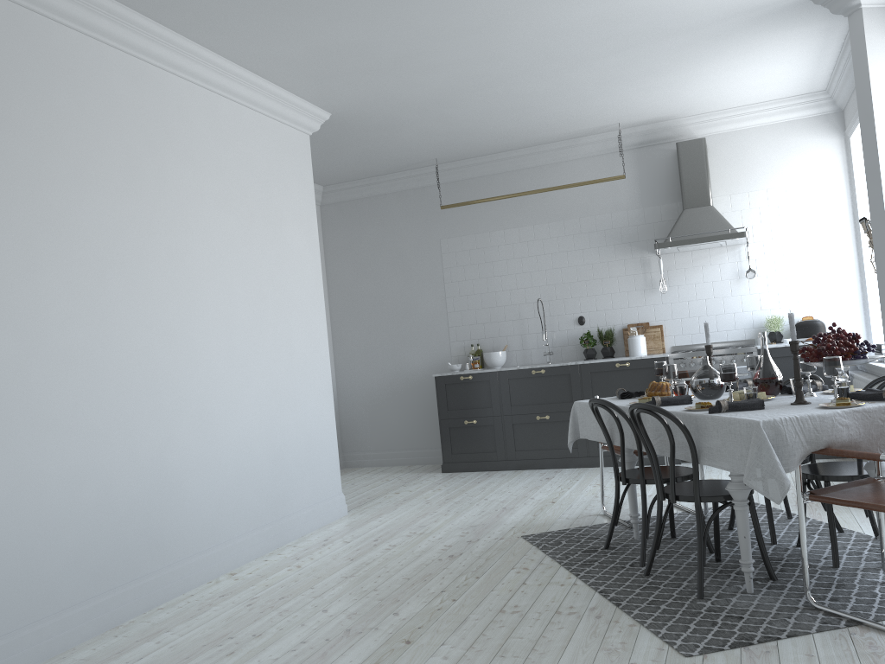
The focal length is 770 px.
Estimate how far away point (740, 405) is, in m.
3.53
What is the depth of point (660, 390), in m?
4.69
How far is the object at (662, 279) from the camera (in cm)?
770.6
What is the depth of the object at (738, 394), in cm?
399.1
